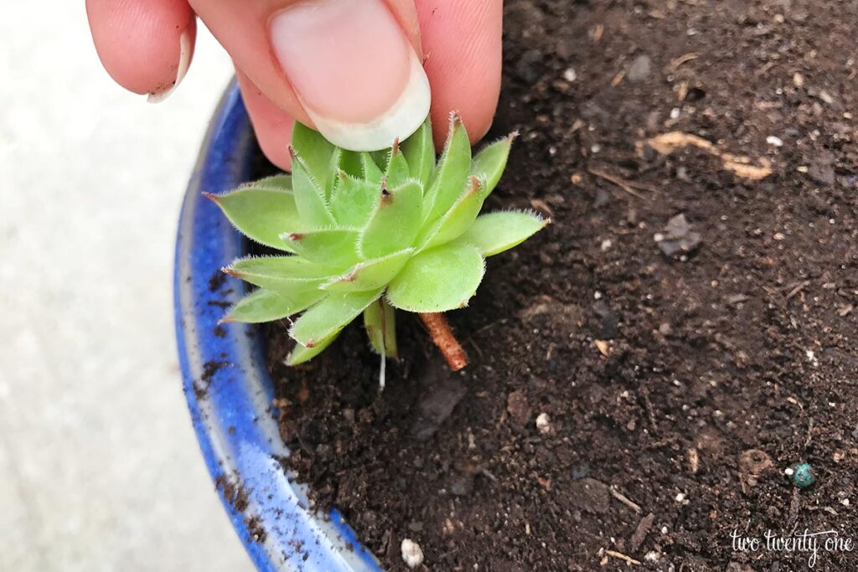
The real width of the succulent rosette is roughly 1.2 in.
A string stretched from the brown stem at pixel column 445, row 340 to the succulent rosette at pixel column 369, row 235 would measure 0.6 in.
